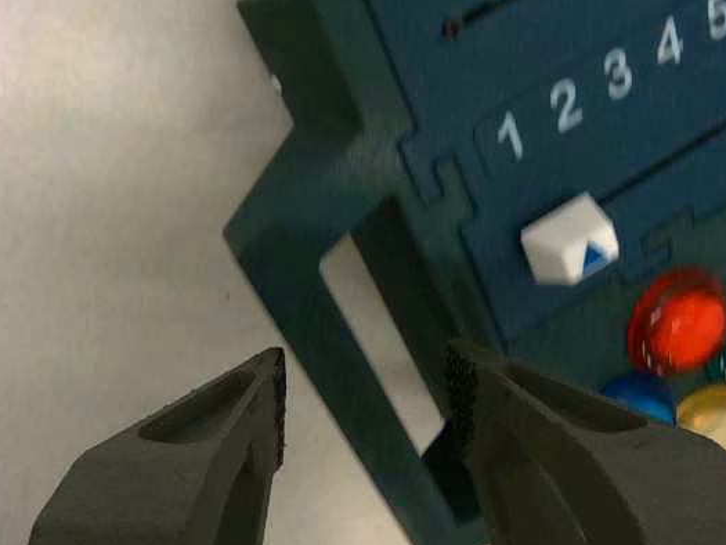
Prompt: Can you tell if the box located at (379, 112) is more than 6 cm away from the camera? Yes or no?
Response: yes

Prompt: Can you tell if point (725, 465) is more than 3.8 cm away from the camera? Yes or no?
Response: yes

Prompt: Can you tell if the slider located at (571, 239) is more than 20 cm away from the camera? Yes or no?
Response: no

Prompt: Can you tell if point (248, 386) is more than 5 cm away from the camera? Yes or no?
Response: yes

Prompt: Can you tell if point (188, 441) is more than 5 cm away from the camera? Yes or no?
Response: yes

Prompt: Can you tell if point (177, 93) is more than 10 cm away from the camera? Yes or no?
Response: yes

